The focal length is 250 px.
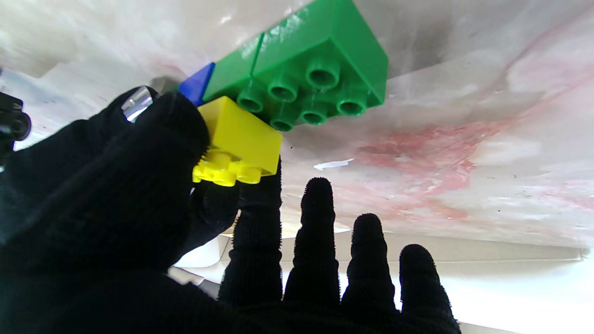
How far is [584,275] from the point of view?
0.323 m

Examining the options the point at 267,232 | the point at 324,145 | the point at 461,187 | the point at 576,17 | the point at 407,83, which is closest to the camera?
the point at 576,17

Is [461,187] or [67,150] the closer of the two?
[67,150]

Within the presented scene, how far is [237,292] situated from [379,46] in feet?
0.352

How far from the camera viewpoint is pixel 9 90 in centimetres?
16.7

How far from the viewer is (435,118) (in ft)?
0.393

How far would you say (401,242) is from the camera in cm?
46.8

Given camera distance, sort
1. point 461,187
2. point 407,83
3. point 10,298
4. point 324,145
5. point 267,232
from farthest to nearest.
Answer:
point 461,187
point 324,145
point 267,232
point 407,83
point 10,298

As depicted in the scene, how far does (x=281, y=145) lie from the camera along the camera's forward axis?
0.590 ft

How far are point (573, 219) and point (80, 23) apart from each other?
378 millimetres

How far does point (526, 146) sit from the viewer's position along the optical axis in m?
0.128

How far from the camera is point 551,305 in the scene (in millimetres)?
327

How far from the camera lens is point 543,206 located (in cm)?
20.8

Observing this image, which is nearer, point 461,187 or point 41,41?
point 41,41

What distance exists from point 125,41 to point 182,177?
79 millimetres

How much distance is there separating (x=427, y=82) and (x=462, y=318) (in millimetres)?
427

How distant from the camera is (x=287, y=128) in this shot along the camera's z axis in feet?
0.341

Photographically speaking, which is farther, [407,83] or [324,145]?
[324,145]

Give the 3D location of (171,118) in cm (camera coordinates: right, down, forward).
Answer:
(-3.7, -1.5, 7.2)

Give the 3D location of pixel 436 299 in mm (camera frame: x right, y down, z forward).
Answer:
(63, 60, 118)

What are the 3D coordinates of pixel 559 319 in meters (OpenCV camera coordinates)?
(0.333, 0.191, 0.317)

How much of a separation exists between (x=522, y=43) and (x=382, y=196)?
7.75 inches

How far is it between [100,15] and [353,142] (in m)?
0.132
